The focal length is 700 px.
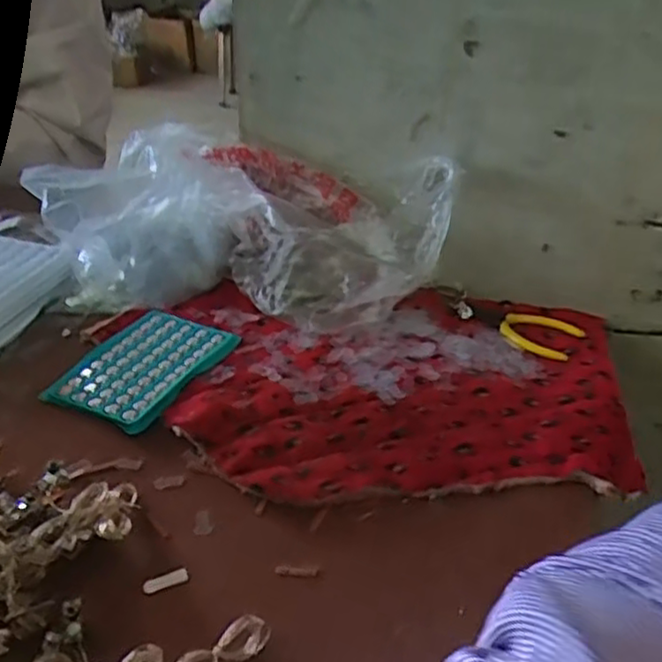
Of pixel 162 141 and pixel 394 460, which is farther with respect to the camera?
pixel 162 141

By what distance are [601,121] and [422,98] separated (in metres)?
0.142

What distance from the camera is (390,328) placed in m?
0.587

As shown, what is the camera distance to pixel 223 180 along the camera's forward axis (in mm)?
642

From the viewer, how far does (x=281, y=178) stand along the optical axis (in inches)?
25.15

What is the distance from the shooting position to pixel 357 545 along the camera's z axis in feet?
1.335

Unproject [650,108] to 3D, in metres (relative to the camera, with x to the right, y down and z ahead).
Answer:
(0.246, -0.172, 0.541)

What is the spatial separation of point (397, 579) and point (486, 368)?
8.16 inches

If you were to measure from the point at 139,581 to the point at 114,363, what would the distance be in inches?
7.96

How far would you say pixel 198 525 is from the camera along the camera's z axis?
41.7 cm

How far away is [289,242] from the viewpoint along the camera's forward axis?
58.4 cm

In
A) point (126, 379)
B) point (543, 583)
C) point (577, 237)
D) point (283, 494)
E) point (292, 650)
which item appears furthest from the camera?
point (577, 237)

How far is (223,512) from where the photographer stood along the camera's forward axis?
1.398 ft

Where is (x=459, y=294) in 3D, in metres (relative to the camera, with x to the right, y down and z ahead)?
(0.118, -0.034, 0.646)

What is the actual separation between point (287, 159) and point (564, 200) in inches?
9.40

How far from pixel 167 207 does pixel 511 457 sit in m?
0.364

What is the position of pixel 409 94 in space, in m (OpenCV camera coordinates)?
(0.065, -0.195, 0.579)

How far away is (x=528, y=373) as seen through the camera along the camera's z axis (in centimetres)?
54.4

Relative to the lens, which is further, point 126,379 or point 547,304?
point 547,304

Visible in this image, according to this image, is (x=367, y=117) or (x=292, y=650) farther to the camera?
(x=367, y=117)

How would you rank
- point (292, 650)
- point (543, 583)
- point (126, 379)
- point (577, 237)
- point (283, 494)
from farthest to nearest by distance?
1. point (577, 237)
2. point (126, 379)
3. point (283, 494)
4. point (292, 650)
5. point (543, 583)

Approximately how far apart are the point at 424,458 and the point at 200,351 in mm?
203

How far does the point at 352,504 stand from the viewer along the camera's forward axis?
16.89 inches
